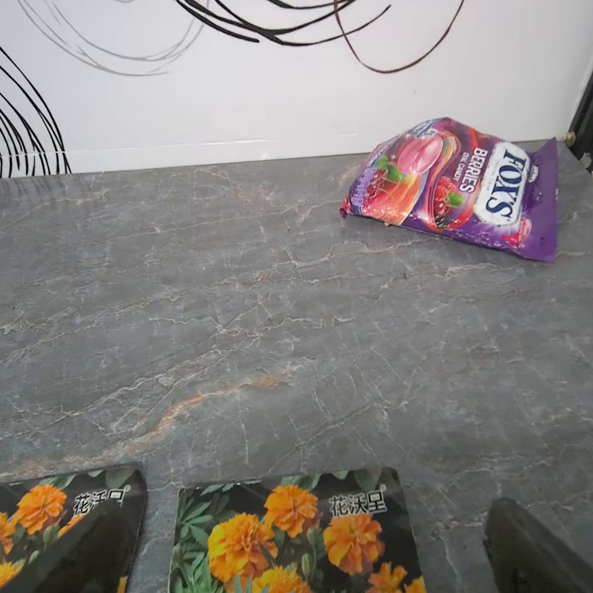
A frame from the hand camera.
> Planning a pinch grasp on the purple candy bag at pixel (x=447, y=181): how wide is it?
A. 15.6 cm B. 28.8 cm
A
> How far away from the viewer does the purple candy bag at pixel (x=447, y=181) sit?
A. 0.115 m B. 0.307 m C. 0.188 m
B
